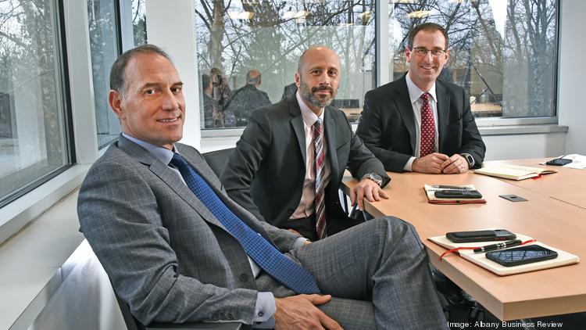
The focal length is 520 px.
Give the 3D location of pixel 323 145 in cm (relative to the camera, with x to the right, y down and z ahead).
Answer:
(15, -10, 254)

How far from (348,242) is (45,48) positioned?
160 centimetres

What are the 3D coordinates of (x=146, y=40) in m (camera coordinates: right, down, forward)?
(-1.16, -0.98, 4.09)

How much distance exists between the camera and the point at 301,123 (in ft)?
8.15

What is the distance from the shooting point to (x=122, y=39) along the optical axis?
3.78 metres

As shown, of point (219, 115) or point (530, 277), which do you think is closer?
point (530, 277)

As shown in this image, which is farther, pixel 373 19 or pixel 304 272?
pixel 373 19

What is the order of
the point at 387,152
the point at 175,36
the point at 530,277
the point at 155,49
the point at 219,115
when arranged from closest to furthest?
the point at 530,277 → the point at 155,49 → the point at 387,152 → the point at 175,36 → the point at 219,115

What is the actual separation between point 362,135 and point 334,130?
46 centimetres

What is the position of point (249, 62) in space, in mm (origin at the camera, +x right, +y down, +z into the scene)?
(-379, -890, 4520)

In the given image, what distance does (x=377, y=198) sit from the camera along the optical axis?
7.02 feet

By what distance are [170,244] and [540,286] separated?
0.95m

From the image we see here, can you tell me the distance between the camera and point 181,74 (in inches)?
155

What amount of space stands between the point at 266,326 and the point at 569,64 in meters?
4.45

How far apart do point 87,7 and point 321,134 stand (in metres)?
1.35

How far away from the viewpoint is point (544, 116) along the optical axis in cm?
506

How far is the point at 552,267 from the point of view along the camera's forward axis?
1.30 m

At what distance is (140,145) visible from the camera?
5.22 ft

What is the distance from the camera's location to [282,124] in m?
2.43

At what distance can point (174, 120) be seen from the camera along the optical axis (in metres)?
1.61

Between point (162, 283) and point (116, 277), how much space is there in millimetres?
119

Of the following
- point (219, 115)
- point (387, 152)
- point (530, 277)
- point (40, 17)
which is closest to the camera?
point (530, 277)

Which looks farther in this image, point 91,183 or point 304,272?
point 304,272
